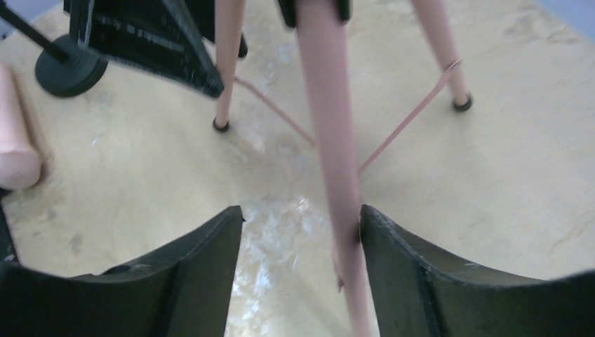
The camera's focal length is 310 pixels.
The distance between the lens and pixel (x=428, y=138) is 34.3 cm.
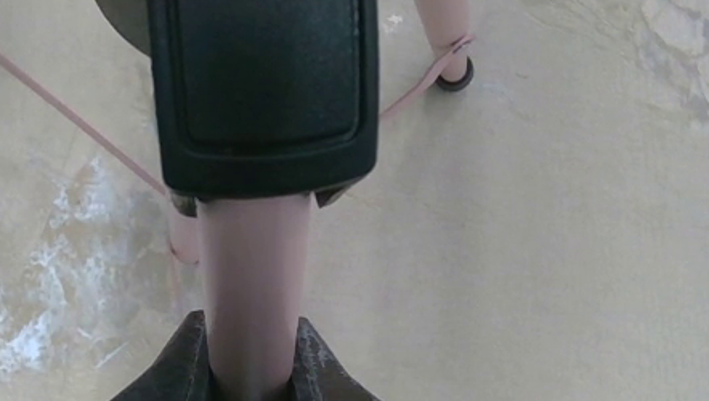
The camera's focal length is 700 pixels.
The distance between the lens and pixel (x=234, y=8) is 7.9 cm.
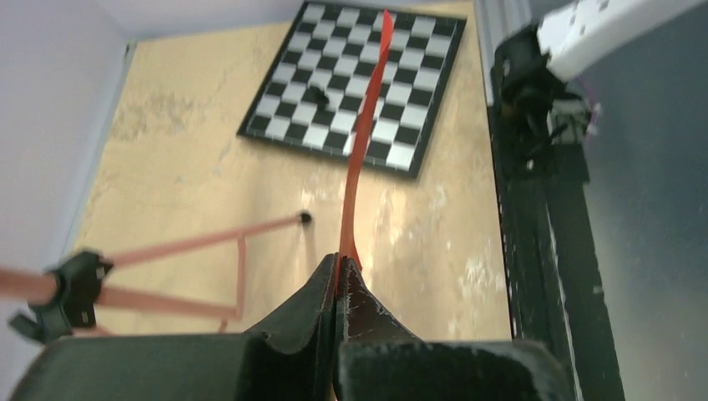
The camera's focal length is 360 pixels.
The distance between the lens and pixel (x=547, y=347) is 43.4 cm.
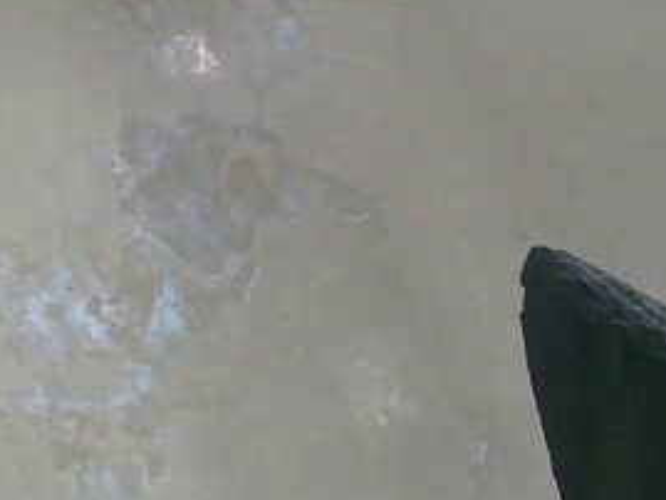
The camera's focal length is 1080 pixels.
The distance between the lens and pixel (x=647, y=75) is 46.4 cm.
